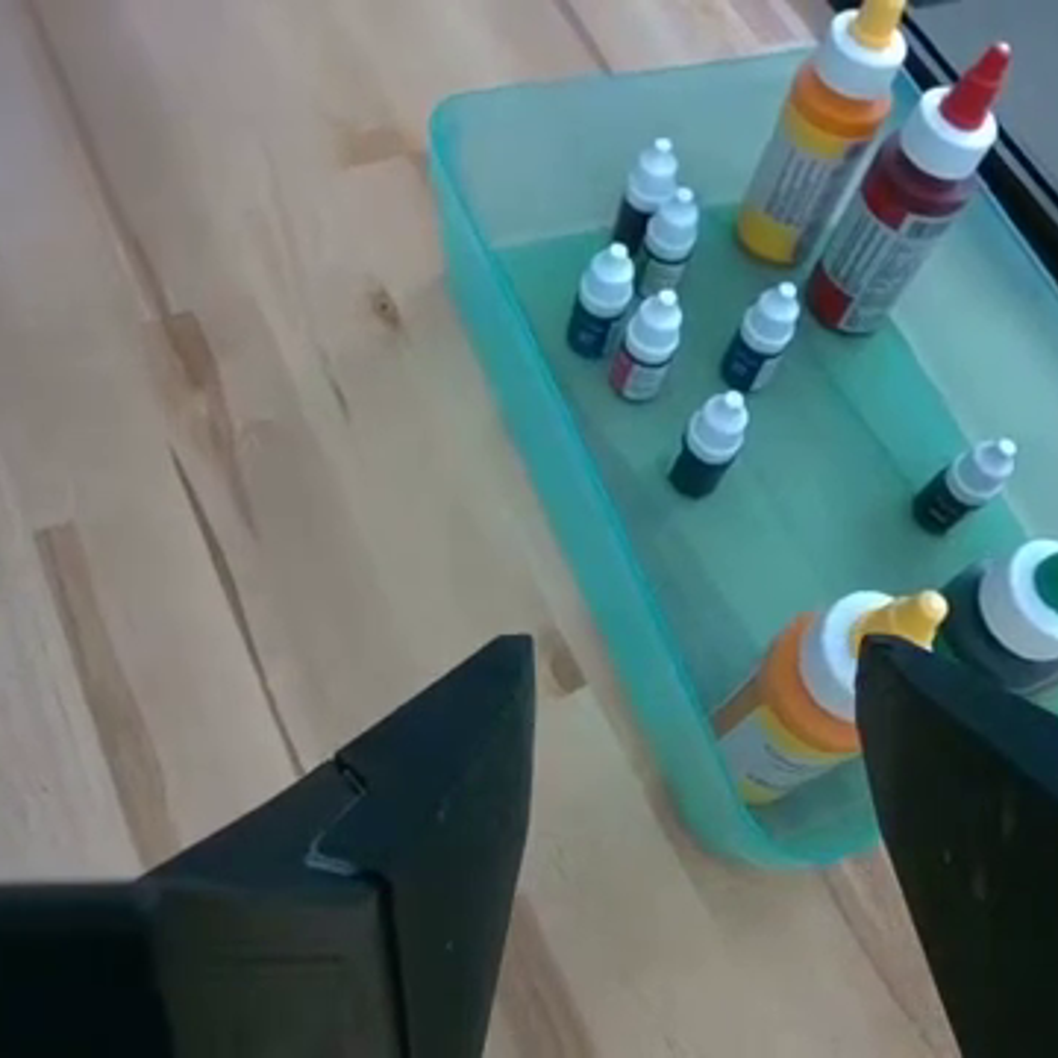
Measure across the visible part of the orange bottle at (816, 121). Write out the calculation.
Real size: about 3.1 cm
Opposite edges: (787, 106), (865, 146)
Size in the image = sqrt((865 - 787)^2 + (146 - 106)^2) = 88 px
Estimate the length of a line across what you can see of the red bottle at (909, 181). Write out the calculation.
Real size: about 3.1 cm
Opposite edges: (877, 158), (953, 213)
Size in the image = sqrt((953 - 877)^2 + (213 - 158)^2) = 94 px
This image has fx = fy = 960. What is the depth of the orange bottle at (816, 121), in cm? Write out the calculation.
Depth = focal length * real size / size in the image = 960 * 3.1 / 88 = 33.8 cm
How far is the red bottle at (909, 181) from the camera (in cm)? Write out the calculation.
Depth = focal length * real size / size in the image = 960 * 3.1 / 94 = 31.7 cm
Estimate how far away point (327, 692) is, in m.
0.277
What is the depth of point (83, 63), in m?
0.362
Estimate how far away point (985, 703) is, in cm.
8.8
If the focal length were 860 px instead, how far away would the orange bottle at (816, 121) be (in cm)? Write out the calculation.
Depth = focal length * real size / size in the image = 860 * 3.1 / 88 = 30.3 cm
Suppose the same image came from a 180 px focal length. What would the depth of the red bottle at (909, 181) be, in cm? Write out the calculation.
Depth = focal length * real size / size in the image = 180 * 3.1 / 94 = 5.9 cm
